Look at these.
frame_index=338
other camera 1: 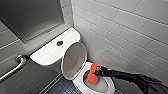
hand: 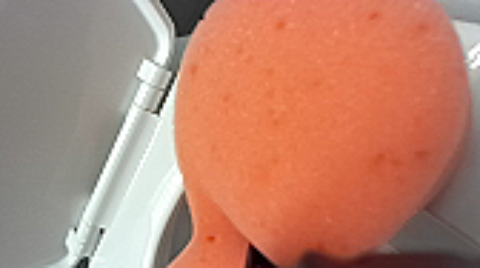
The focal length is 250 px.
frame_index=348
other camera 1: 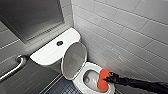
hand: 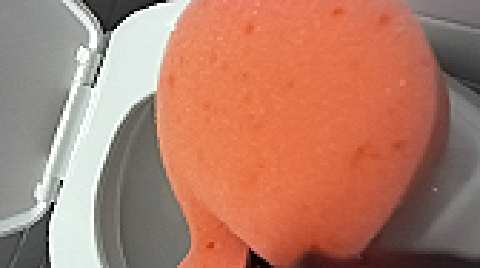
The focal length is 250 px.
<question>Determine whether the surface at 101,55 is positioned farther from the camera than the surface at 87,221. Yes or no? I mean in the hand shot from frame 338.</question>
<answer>No.</answer>
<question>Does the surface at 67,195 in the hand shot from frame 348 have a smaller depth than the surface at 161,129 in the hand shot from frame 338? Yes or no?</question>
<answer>No.</answer>
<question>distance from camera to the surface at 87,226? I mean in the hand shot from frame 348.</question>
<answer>299 millimeters.</answer>
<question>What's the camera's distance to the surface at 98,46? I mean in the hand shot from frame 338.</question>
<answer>209 millimeters.</answer>
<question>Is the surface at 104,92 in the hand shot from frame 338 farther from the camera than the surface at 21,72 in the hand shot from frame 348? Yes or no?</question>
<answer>No.</answer>
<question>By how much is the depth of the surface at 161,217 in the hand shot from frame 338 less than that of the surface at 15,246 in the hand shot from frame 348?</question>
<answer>441 millimeters.</answer>
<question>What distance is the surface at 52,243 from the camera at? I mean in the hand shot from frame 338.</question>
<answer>252 millimeters.</answer>
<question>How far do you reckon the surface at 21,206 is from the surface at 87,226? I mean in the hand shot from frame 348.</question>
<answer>110 millimeters.</answer>
